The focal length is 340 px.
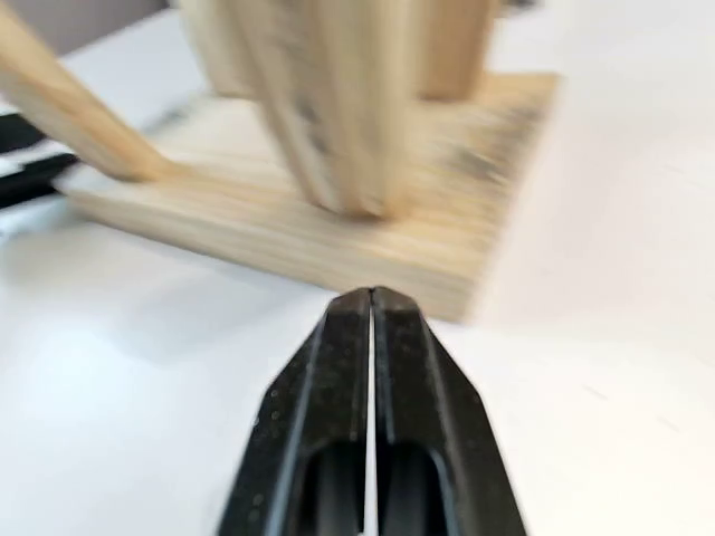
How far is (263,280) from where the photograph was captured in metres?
0.180

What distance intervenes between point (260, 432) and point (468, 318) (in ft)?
0.357

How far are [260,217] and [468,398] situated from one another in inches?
5.49

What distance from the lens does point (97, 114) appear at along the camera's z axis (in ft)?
0.627

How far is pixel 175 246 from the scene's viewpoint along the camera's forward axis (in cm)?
20.8

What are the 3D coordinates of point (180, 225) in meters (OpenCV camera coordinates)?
(-0.101, -0.034, 0.190)

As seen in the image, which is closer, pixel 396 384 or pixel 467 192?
pixel 396 384

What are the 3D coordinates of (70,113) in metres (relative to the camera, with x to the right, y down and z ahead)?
(-0.160, -0.095, 0.185)

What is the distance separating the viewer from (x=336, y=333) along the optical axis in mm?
70

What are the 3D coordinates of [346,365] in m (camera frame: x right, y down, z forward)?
(-0.003, 0.015, 0.063)

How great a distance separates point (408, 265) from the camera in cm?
13.7

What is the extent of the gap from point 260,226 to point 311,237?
0.030 meters

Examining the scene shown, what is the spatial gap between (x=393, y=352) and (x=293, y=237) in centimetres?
10.5

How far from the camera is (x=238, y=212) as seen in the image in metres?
0.175

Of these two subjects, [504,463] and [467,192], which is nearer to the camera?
[504,463]

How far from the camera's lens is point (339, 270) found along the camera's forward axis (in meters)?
0.154

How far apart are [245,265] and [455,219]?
11.3 centimetres

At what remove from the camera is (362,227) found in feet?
0.489

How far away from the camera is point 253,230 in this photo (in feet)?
0.544
